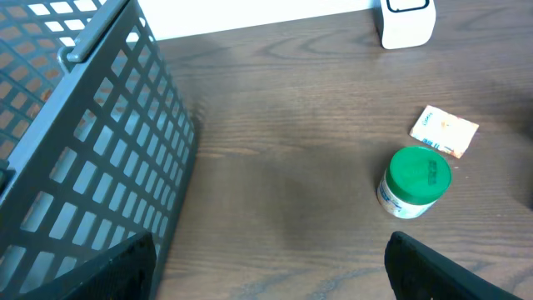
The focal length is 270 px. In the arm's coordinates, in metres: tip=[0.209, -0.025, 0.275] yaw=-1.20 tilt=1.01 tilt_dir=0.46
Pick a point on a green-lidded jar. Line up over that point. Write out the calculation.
Green-lidded jar: pixel (415, 182)
Where the gripper would land: (301, 296)
Offset right in the picture ≈ 0.138 m
Offset up in the picture ≈ 0.107 m
Picture right, in the arm's axes = (cos(yaw), sin(yaw)) = (cos(-1.20), sin(-1.20)) = (0.362, -0.932)
Picture up, in the arm's axes = (-sin(yaw), cos(yaw)) = (0.932, 0.362)
Move = offset right * picture right + offset up * picture up = 0.138 * (0.362, -0.932) + 0.107 * (0.932, 0.362) = (0.150, -0.090) m
New position = tip + move = (0.209, -0.025) + (0.150, -0.090) = (0.359, -0.115) m
Distance to move = sqrt(0.150^2 + (-0.090)^2) = 0.175 m
Lined up before the move (within 0.02 m)? 0.175 >= 0.02, so no
